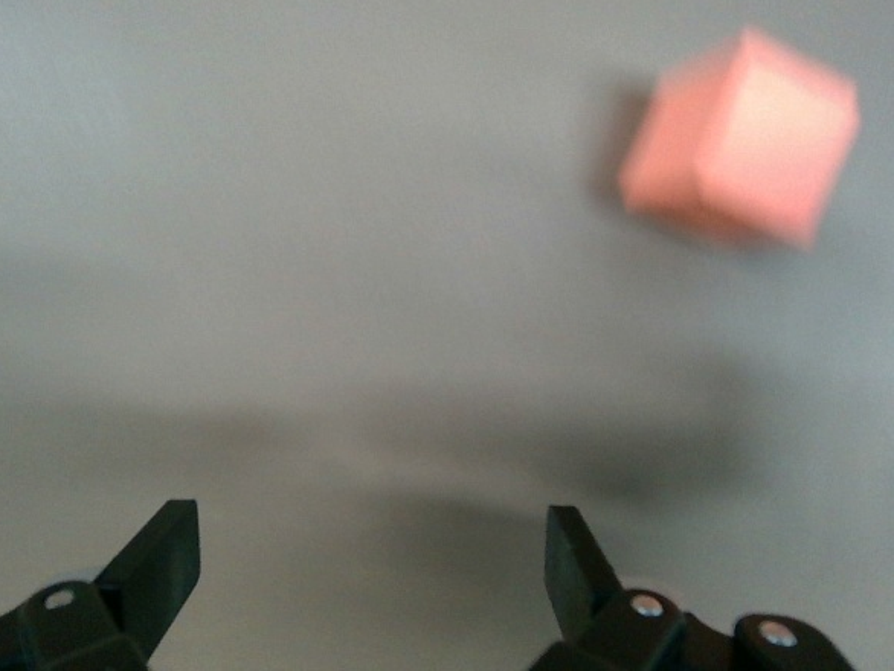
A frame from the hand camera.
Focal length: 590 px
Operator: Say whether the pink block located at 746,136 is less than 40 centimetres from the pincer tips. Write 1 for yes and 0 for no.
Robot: 1
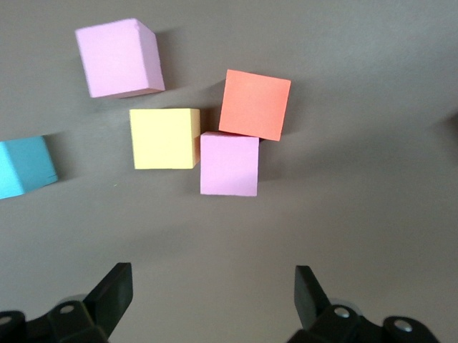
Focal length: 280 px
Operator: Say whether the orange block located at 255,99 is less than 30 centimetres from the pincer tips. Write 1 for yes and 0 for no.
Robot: 1
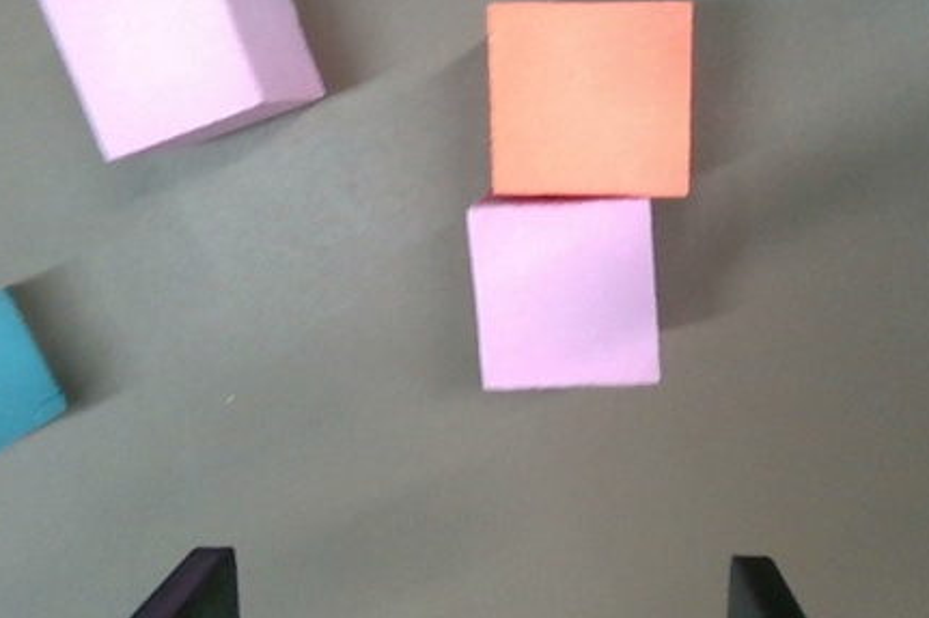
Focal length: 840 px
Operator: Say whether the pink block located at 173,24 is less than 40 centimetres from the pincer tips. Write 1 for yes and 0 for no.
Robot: 1
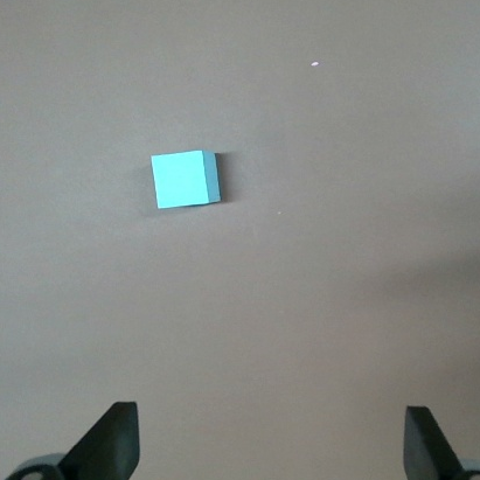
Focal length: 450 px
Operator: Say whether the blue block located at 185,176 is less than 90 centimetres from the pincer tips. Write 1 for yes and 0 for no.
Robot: 1
